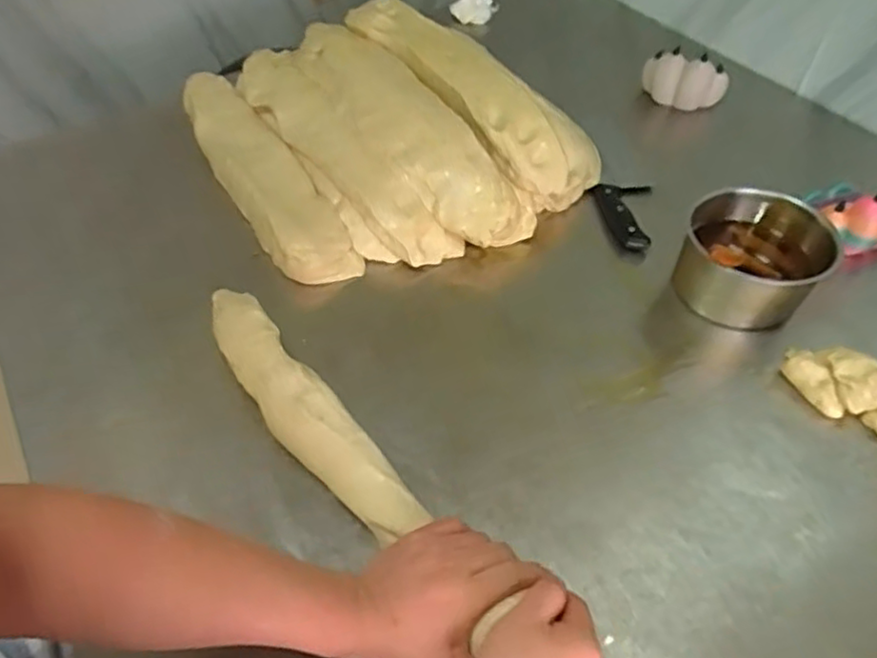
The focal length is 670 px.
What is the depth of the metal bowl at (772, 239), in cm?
79.6
